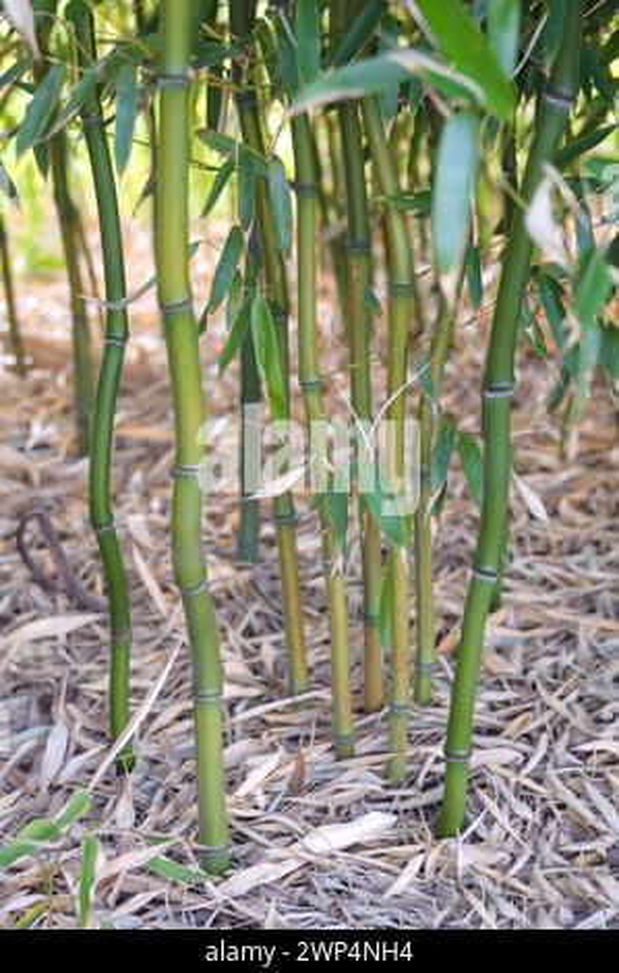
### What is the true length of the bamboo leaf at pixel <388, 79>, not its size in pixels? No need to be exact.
0.1 metres

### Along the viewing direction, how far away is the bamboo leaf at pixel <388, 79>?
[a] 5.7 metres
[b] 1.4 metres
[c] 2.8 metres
[b]

